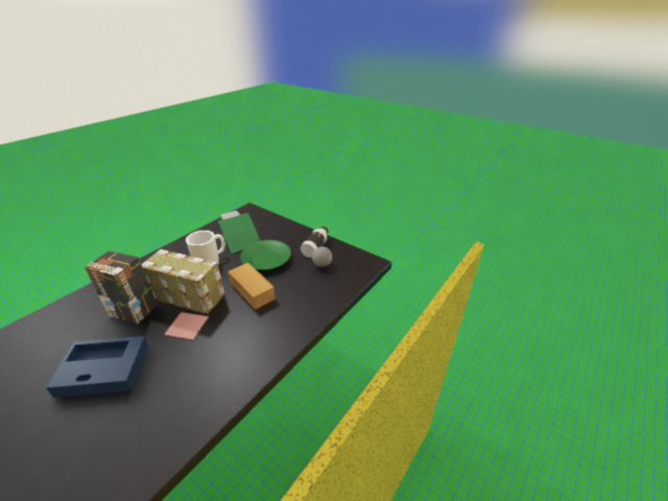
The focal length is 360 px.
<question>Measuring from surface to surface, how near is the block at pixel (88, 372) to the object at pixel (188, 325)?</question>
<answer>3.9 centimeters</answer>
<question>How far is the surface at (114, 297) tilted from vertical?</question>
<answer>0°</answer>
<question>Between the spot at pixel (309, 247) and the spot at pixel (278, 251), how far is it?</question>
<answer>10.4 centimeters</answer>
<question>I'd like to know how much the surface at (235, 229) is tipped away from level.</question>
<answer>37°</answer>
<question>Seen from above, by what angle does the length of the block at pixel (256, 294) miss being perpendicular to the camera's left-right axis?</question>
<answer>40°</answer>
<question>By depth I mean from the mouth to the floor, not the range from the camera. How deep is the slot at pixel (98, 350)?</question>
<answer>2.3 centimeters</answer>
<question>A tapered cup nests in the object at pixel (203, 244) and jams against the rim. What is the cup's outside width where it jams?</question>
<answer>6.7 centimeters</answer>
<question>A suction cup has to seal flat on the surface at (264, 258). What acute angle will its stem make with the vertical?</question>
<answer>0°</answer>
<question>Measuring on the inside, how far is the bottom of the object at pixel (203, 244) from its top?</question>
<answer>8.7 centimeters</answer>
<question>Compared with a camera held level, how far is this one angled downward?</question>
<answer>36°</answer>
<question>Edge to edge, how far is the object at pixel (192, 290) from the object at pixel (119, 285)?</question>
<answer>1.3 centimeters</answer>
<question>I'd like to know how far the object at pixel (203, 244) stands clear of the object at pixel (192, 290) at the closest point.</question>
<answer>6.1 centimeters</answer>
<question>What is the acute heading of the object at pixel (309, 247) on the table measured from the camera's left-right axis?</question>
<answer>68°</answer>
